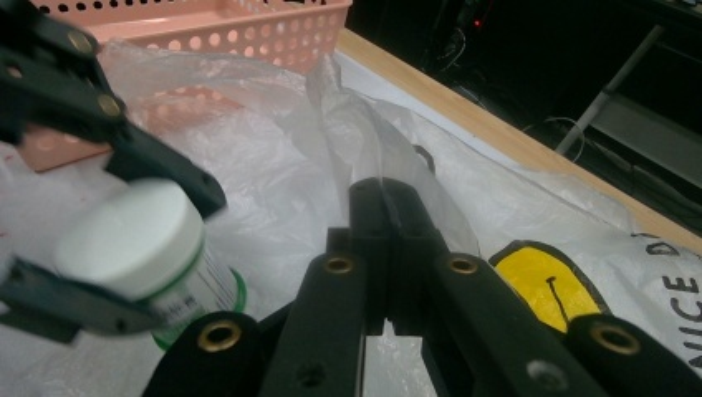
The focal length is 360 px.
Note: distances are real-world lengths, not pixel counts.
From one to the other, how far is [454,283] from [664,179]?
1864 mm

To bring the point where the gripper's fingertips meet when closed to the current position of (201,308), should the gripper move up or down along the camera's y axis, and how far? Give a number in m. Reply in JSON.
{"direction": "down", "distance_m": 0.031}

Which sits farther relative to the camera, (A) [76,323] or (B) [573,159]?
(B) [573,159]

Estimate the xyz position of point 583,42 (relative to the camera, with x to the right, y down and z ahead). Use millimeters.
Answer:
(886, -594, 1356)

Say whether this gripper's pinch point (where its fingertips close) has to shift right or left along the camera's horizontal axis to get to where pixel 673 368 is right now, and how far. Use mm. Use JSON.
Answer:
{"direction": "right", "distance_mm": 38}

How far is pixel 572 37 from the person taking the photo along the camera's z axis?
139.0 cm

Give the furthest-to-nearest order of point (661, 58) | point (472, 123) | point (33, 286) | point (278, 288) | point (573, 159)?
point (573, 159) > point (661, 58) > point (472, 123) > point (278, 288) > point (33, 286)

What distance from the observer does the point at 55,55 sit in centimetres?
11.1

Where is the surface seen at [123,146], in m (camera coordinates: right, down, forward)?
(-0.071, -0.016, 0.112)

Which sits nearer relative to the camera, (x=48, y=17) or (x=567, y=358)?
(x=567, y=358)

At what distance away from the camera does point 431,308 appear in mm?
74

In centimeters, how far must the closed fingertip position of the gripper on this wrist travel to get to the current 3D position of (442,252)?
3.5

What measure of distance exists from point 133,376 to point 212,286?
0.09 meters

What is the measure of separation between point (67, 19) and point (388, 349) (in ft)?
1.41

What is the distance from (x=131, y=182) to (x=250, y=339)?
9.4 centimetres

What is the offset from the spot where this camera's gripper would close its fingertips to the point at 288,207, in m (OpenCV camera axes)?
(-0.052, 0.000, 0.141)

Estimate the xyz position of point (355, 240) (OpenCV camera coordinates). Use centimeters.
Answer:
(0.1, 0.9, 8.1)

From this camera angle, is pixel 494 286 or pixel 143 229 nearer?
pixel 494 286

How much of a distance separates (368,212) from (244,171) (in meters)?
0.20

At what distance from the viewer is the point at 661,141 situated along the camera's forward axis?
1305 mm

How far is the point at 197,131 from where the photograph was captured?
0.952 feet

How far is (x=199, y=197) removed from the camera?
0.12 m

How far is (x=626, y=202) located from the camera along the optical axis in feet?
1.19

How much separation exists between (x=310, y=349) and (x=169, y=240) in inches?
2.71

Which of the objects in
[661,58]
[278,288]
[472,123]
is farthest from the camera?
[661,58]

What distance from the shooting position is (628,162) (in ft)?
4.92

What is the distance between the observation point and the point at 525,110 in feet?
5.40
